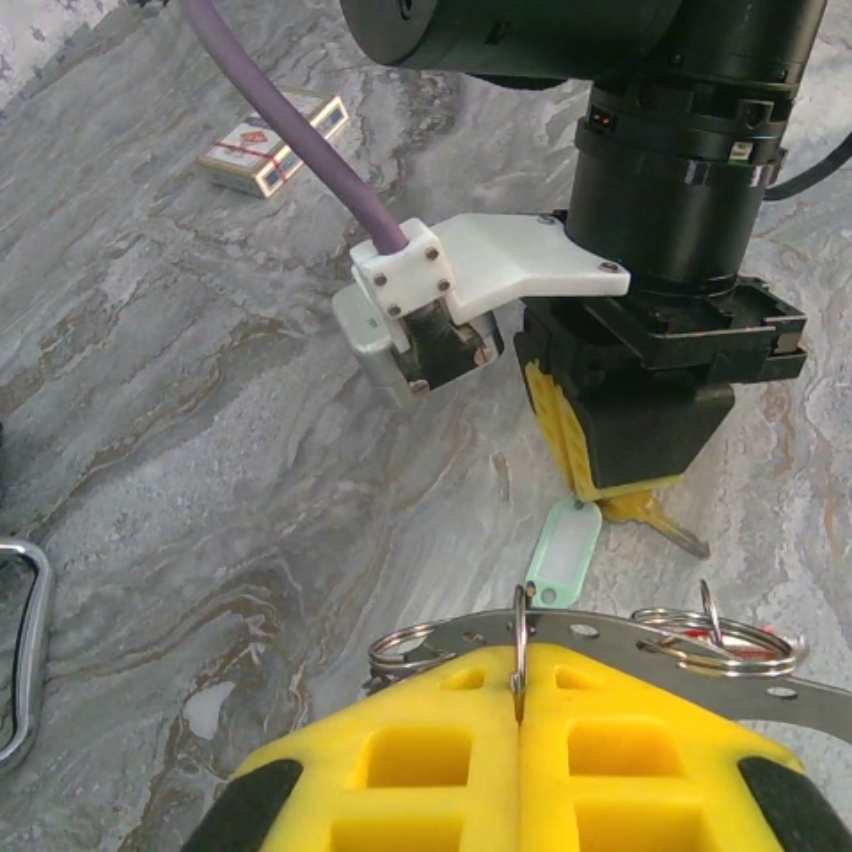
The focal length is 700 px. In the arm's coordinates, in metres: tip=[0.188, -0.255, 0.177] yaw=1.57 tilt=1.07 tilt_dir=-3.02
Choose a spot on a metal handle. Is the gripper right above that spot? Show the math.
Metal handle: pixel (25, 682)
Going straight down, the gripper lands at: (622, 818)
Error right in the picture ~ -0.235 m
Error up in the picture ~ 0.050 m
Picture right, in the arm's axes = (cos(yaw), sin(yaw)) = (cos(1.57), sin(1.57)) = (0.001, 1.000)
Picture up, in the arm's axes = (-sin(yaw), cos(yaw)) = (-1.000, 0.001)
Move = error right * picture right + error up * picture up = -0.235 * (0.001, 1.000) + 0.050 * (-1.000, 0.001) = (-0.050, -0.235) m
Goal = tip + move = (0.188, -0.255) + (-0.050, -0.235) = (0.138, -0.490) m
Distance to move = sqrt((-0.050)**2 + (-0.235)**2) = 0.240 m
Lined up (within 0.02 m)? 0.240 >= 0.02, so no
